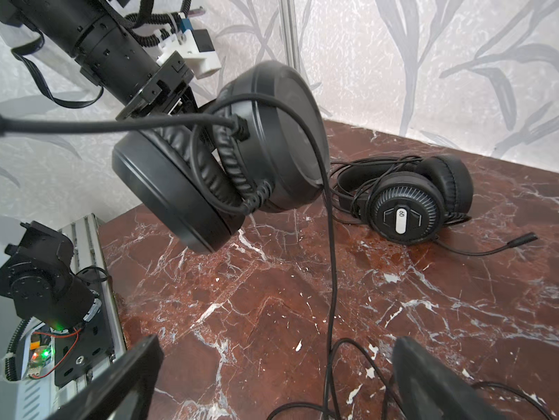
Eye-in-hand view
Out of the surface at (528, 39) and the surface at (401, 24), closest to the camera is the surface at (528, 39).
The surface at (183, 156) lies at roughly 0.143 m from the camera.
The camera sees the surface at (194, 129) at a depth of 0.140 m.
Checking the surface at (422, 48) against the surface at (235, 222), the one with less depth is the surface at (235, 222).
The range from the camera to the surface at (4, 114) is 0.455 m.
